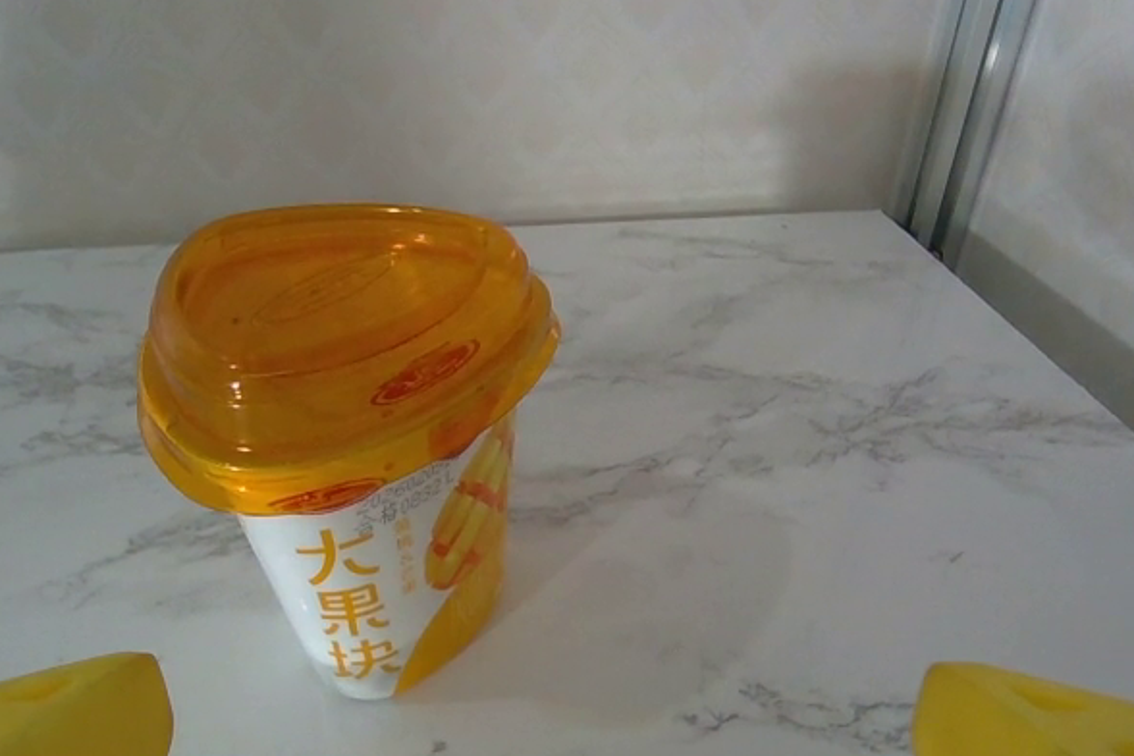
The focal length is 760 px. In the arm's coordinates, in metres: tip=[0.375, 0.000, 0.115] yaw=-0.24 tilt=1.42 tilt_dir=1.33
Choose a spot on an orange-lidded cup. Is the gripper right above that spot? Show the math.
Orange-lidded cup: pixel (357, 458)
Going straight down, the gripper lands: below the image
Error right in the image ~ -0.035 m
Error up in the image ~ 0.054 m
Image right, in the arm's axes = (cos(yaw), sin(yaw)) = (cos(-0.24), sin(-0.24)) = (0.971, -0.238)
Image up, in the arm's axes = (-sin(yaw), cos(yaw)) = (0.238, 0.971)
Move = error right * image right + error up * image up = -0.035 * (0.971, -0.238) + 0.054 * (0.238, 0.971) = (-0.021, 0.061) m
Target = tip + move = (0.375, 0.000) + (-0.021, 0.061) = (0.354, 0.061) m
Length of the move = sqrt((-0.021)**2 + 0.061**2) = 0.065 m
Lined up (within 0.02 m)? 0.065 >= 0.02, so no
